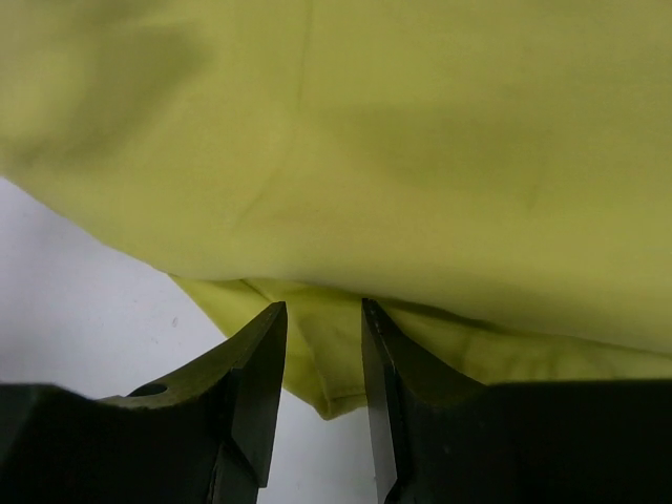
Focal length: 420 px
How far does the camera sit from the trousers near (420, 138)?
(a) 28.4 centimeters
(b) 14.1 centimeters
(b)
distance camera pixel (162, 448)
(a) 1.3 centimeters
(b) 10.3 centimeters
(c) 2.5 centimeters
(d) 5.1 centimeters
(d)
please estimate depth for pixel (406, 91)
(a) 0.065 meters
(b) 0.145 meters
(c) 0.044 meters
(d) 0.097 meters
(b)
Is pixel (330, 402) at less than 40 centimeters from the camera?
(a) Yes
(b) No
(a)
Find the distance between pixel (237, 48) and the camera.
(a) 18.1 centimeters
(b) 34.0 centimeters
(a)
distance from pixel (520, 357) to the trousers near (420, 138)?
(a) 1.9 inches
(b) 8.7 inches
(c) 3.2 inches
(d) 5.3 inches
(c)
